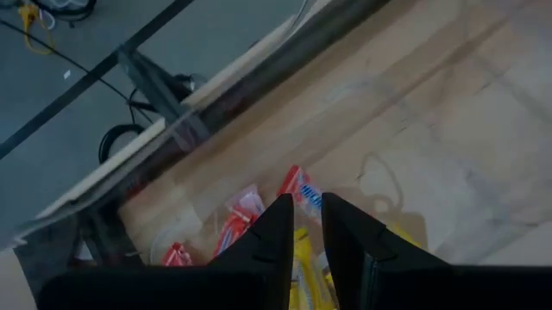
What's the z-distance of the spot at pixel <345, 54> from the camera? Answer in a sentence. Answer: I'd estimate 210 millimetres.
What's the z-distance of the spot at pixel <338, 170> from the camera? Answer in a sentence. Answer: I'd estimate 197 millimetres.
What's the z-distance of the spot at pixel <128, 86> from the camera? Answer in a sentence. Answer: I'd estimate 1272 millimetres.
